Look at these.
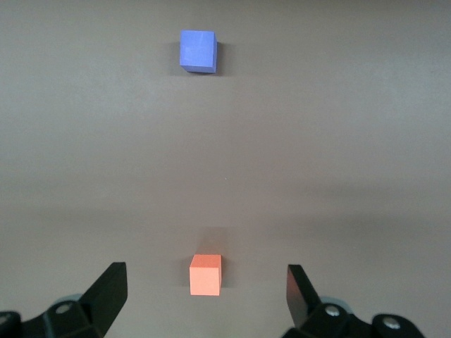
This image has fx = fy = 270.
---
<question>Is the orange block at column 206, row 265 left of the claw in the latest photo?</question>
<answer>Yes</answer>
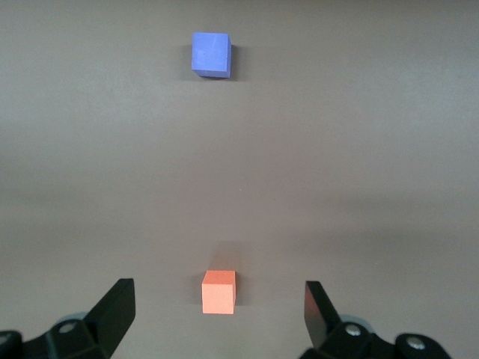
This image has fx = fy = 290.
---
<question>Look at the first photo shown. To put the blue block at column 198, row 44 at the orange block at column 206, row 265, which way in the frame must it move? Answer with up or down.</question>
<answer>down</answer>
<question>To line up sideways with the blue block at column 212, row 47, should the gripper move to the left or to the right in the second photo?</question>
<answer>left</answer>
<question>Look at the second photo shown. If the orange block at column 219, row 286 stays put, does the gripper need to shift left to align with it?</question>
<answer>Yes</answer>
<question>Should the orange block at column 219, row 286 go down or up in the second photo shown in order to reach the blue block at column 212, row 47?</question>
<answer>up</answer>
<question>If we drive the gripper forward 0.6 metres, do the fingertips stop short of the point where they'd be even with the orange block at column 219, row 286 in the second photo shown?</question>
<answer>No</answer>
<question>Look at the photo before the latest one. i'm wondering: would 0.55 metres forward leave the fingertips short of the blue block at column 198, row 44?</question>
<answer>No</answer>
